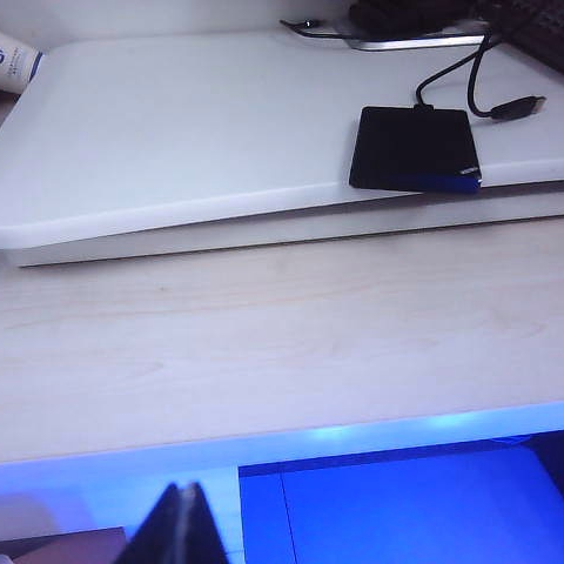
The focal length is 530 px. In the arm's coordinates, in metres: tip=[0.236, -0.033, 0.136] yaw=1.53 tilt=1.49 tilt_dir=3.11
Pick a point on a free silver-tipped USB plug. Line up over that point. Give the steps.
Free silver-tipped USB plug: at (519, 109)
Where the gripper would land: below the image
Error right in the image ≈ 0.222 m
Error up in the image ≈ 0.370 m
Image right, in the arm's axes = (cos(yaw), sin(yaw)) = (cos(1.53), sin(1.53)) = (0.041, 0.999)
Image up, in the arm's axes = (-sin(yaw), cos(yaw)) = (-0.999, 0.041)
Move = error right × image right + error up × image up = 0.222 × (0.041, 0.999) + 0.370 × (-0.999, 0.041) = (-0.361, 0.237) m
Goal = tip + move = (0.236, -0.033) + (-0.361, 0.237) = (-0.125, 0.204) m
Length of the move = √((-0.361)² + 0.237²) = 0.432 m
Lined up already (within 0.02 m)? 0.432 ≥ 0.02, so no
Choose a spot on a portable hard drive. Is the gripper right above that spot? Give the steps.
Portable hard drive: at (414, 148)
Where the gripper would land: below the image
Error right in the image ≈ 0.120 m
Error up in the image ≈ 0.292 m
Image right, in the arm's axes = (cos(yaw), sin(yaw)) = (cos(1.53), sin(1.53)) = (0.041, 0.999)
Image up, in the arm's axes = (-sin(yaw), cos(yaw)) = (-0.999, 0.041)
Move = error right × image right + error up × image up = 0.120 × (0.041, 0.999) + 0.292 × (-0.999, 0.041) = (-0.287, 0.132) m
Goal = tip + move = (0.236, -0.033) + (-0.287, 0.132) = (-0.051, 0.099) m
Length of the move = √((-0.287)² + 0.132²) = 0.316 m
Lined up (within 0.02 m)? 0.316 ≥ 0.02, so no
